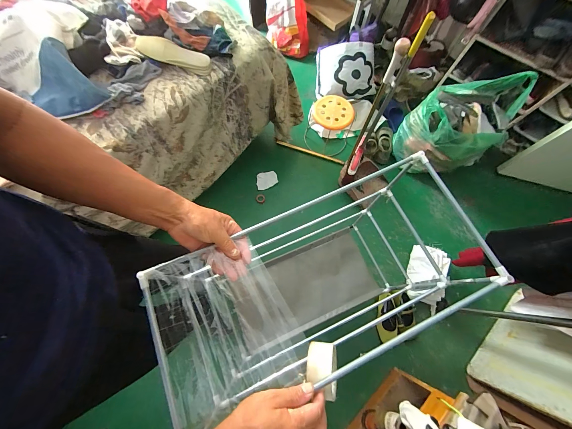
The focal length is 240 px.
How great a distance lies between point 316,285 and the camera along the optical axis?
2.989 feet

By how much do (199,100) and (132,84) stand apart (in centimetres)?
21.7

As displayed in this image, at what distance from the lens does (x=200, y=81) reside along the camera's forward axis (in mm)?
873

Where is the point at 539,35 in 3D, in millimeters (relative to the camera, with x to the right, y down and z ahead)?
(1174, -831, 1121)

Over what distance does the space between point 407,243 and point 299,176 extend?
0.77m

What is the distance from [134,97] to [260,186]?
785 millimetres

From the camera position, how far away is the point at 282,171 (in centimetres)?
155.5

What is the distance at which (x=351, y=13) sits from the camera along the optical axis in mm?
1678

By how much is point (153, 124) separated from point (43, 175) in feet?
1.98

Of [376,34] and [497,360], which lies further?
[376,34]

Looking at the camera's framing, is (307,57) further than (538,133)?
Yes

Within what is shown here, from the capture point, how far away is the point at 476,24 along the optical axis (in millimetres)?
1196

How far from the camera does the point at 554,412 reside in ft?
2.73

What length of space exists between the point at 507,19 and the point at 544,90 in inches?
16.38

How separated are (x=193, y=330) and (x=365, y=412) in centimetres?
109.2

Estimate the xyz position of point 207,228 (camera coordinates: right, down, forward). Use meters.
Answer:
(-0.128, 0.023, 0.395)

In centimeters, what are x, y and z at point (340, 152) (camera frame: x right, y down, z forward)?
(36.1, -41.2, 161.3)

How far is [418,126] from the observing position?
136.2 cm

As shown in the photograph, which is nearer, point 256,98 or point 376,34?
point 256,98

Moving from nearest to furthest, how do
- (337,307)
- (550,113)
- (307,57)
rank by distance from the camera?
(337,307), (550,113), (307,57)

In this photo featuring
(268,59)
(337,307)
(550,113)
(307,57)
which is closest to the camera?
(337,307)

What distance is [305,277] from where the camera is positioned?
0.93 metres

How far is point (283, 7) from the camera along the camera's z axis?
1.68 m
